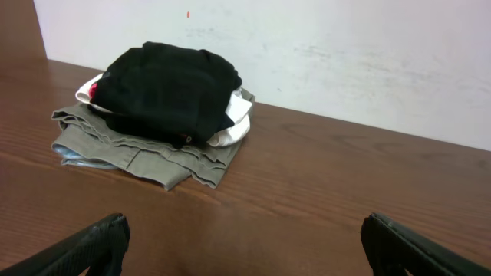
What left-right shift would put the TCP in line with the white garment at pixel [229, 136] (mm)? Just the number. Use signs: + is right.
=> -29
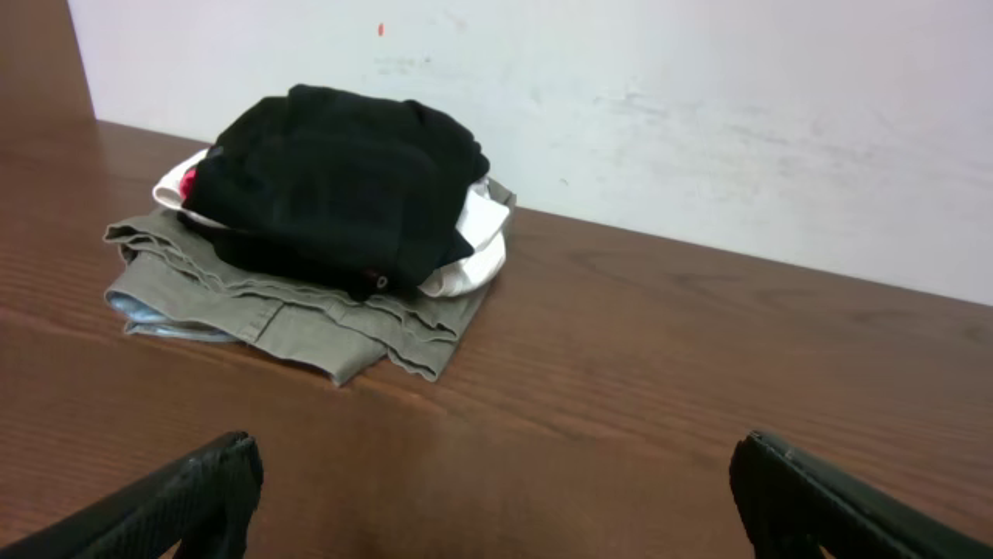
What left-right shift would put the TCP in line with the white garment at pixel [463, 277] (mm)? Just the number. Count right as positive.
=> -29
